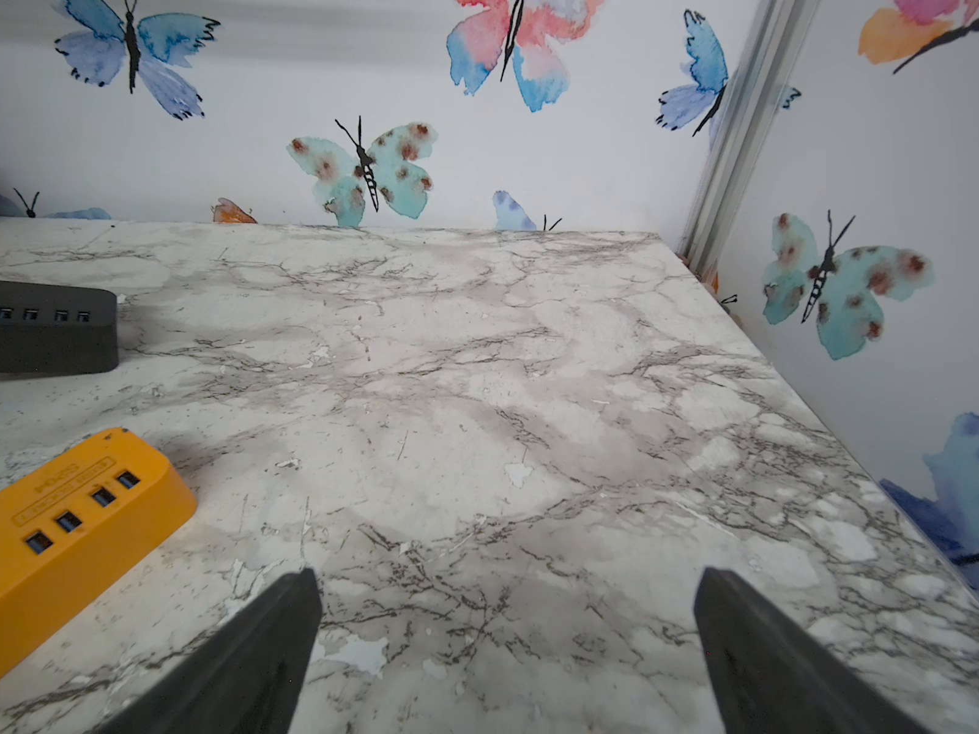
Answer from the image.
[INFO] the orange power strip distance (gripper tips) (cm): 18.7
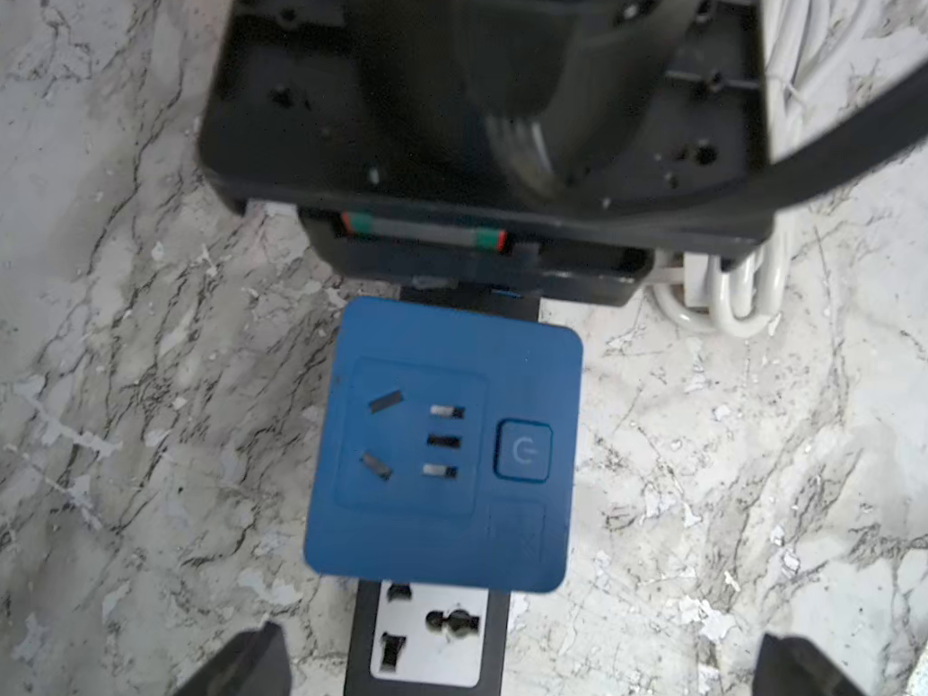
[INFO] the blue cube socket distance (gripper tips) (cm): 5.2
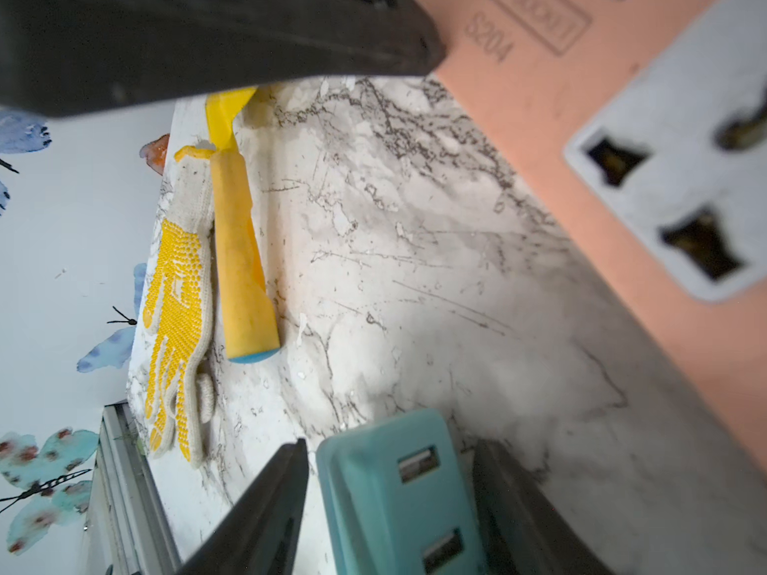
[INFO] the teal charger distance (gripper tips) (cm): 1.4
